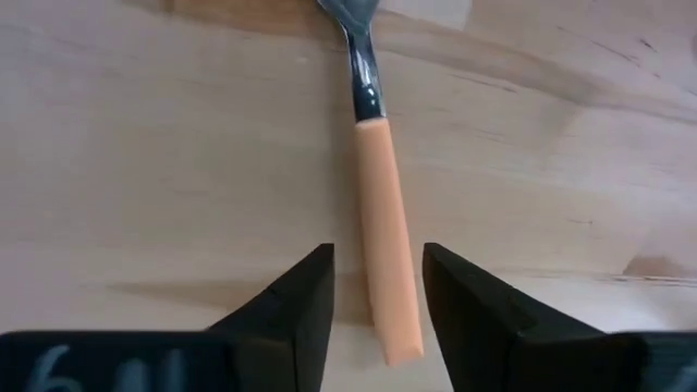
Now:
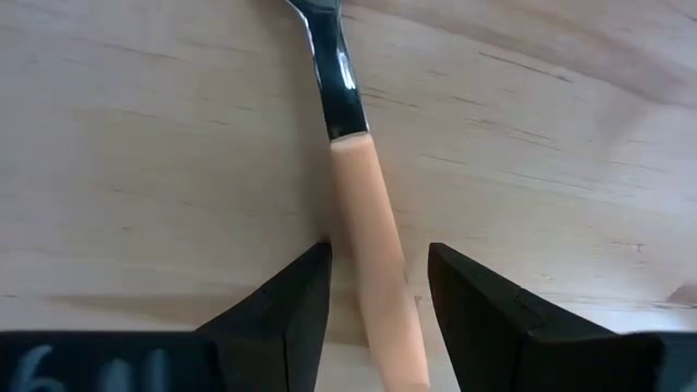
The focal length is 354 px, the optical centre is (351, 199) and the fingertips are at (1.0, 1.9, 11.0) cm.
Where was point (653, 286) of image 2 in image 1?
[608, 260]
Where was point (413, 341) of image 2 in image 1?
[411, 316]
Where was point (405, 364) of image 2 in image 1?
[404, 337]
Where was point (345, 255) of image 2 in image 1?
[355, 239]
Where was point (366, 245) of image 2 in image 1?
[374, 227]
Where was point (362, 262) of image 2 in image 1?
[372, 244]
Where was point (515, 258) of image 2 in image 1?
[490, 238]
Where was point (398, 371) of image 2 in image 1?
[397, 344]
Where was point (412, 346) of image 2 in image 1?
[410, 321]
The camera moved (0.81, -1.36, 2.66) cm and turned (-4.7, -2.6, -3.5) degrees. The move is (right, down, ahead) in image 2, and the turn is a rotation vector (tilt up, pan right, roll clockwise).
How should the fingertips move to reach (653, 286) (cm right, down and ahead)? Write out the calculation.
Same point in image 1: (608, 260)
Lens distortion: small
With the camera's turn undone = (608, 260) rotated by (4.7, 2.6, 3.5) degrees = (626, 248)
Parallax in y = 248 - 286 = -38 px
Pixels from centre = 248 - 199 = 49 px
Depth = (focal length * move down - pixels from centre * move ahead) / parallax = (354 * (-1.36) - 49 * 2.66) / (-38) = (-481.44 - 130.34) / (-38) = -611.78 / (-38) = 16.1 cm
Right of the camera ≈ 14.0 cm
Down from the camera ≈ 4.0 cm
From the fingertips = (right, down, depth) - fingertips = (14.0, 4.0, 16.1) - (1.0, 1.9, 11.0) = (13.0, 2.1, 5.1) cm
Is that point where the fingertips would close? no
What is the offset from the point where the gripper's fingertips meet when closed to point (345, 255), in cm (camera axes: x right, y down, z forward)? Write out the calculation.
Same point in image 1: (355, 239)
Lens distortion: small
With the camera's turn undone = (355, 239) rotated by (4.7, 2.6, 3.5) degrees = (369, 211)
Parallax in y = 211 - 255 = -44 px
Pixels from centre = 211 - 199 = 12 px
Depth = (focal length * move down - pixels from centre * move ahead) / parallax = (354 * (-1.36) - 12 * 2.66) / (-44) = (-481.44 - 31.92) / (-44) = -513.36 / (-44) = 11.7 cm
Right of the camera = (x - centre x) * depth / focal length = (345 - 351) * 11.7 / 354 = -0.2 cm
Down from the camera = (y - centre y) * depth / focal length = (255 - 199) * 11.7 / 354 = 1.9 cm
From the fingertips = (right, down, depth) - fingertips = (-0.2, 1.9, 11.7) - (1.0, 1.9, 11.0) = (-1.2, 0.0, 0.7) cm
Is that point where the fingertips would close? maybe
